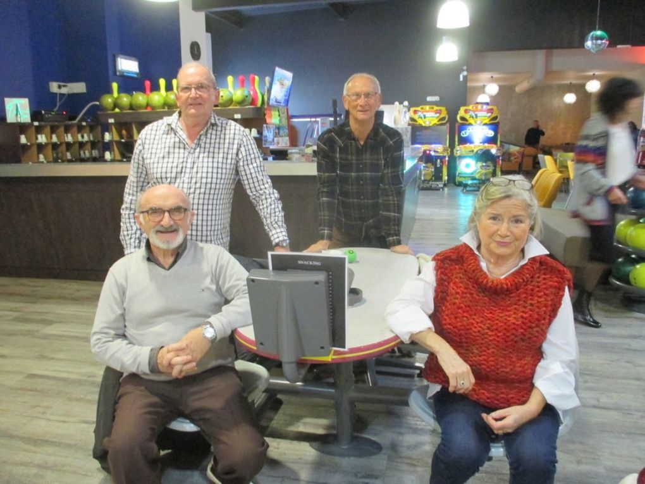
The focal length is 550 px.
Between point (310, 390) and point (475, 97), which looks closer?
point (310, 390)

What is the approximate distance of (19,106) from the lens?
7.05 m

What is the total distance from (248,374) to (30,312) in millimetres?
3043

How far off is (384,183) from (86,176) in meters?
3.29

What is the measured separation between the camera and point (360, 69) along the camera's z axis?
12625 mm

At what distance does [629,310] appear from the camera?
431cm

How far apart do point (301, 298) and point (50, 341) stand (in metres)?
2.97

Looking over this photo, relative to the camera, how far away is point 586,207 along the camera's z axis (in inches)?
145

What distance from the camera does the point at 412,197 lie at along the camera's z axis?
682cm

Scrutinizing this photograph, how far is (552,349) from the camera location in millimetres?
1700

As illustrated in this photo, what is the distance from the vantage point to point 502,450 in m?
1.68

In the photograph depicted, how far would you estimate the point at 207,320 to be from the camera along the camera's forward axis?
6.43 ft

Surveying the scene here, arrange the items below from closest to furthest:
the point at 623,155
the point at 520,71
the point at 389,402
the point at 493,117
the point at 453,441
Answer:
the point at 453,441 < the point at 389,402 < the point at 623,155 < the point at 493,117 < the point at 520,71

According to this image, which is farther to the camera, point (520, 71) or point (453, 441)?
point (520, 71)

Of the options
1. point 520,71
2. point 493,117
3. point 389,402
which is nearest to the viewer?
point 389,402

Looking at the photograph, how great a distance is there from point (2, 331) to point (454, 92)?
1093 centimetres

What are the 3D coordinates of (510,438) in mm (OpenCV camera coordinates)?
(575, 599, 1678)

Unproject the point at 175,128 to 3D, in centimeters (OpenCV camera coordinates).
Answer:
(-68, -53, 255)

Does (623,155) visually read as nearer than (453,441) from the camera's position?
No

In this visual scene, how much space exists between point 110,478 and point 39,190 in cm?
373

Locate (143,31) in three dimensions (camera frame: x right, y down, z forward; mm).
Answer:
(-3061, -3609, 9414)

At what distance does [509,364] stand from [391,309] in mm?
404

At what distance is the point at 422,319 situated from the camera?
5.81 feet
